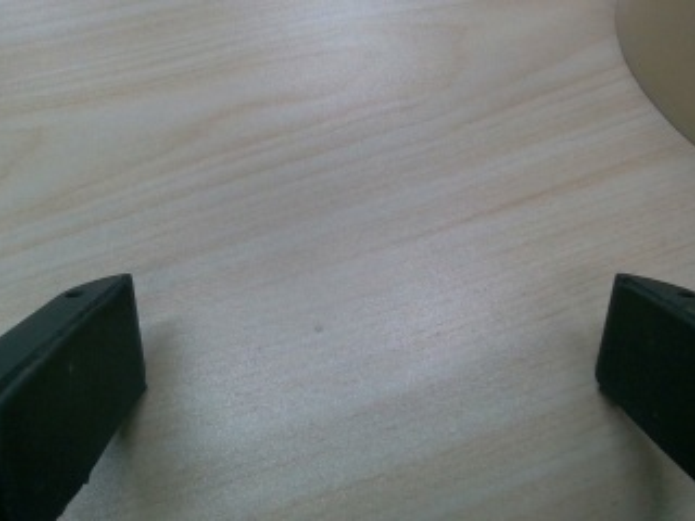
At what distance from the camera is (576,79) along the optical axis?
17.0cm

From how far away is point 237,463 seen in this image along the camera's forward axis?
0.365 ft

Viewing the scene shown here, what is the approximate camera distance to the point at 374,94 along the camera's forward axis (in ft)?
0.533

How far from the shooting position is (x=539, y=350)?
0.417 ft

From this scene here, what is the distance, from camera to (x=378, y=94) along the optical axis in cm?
16.2

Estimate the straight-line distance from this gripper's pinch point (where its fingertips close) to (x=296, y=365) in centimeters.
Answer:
2.7

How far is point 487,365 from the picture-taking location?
4.90 inches

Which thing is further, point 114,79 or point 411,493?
point 114,79

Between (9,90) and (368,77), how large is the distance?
4.95 inches

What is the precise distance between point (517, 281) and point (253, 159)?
0.088m

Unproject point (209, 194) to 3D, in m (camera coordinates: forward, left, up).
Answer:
(0.143, 0.042, 0.020)

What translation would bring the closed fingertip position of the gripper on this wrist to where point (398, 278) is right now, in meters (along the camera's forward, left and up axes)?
(0.020, -0.011, 0.002)

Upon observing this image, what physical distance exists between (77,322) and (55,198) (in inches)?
3.49

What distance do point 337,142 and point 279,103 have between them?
26 millimetres

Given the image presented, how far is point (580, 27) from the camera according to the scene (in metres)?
0.181

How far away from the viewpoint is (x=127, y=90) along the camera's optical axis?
159mm

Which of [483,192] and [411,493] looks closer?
[411,493]

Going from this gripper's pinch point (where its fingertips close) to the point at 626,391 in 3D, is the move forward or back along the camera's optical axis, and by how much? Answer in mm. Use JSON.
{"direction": "back", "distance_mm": 23}

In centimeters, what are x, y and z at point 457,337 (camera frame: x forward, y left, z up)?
(12.7, -2.9, -2.1)

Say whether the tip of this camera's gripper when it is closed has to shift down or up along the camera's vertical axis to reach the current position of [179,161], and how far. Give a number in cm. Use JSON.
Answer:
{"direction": "up", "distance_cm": 3.9}

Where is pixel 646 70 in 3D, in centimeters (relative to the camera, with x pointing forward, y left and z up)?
(16.4, -10.1, 6.4)

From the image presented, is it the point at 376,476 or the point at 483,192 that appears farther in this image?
the point at 483,192

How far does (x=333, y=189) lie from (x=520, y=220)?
57 millimetres

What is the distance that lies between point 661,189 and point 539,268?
0.051 metres

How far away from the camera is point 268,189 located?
0.472 ft
